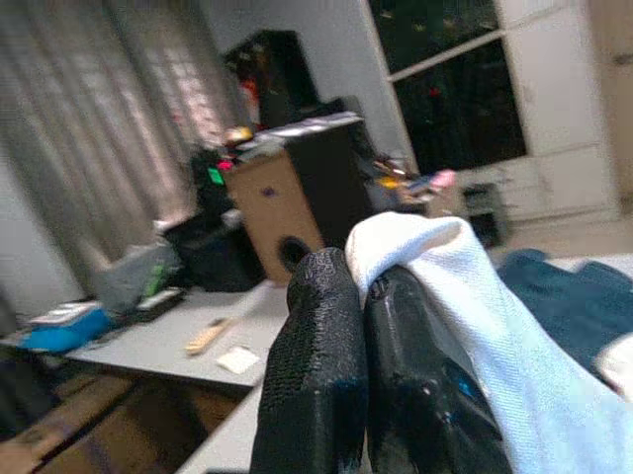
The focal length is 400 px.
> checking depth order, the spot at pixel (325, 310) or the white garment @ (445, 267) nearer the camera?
the spot at pixel (325, 310)
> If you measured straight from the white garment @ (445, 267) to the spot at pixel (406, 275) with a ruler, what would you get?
about 1.2 centimeters
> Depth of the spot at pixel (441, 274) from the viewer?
about 8.6 centimeters
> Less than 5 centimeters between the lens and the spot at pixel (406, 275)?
nope
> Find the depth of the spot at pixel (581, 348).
about 43.9 centimeters
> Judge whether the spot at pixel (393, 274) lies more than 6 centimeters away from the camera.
yep
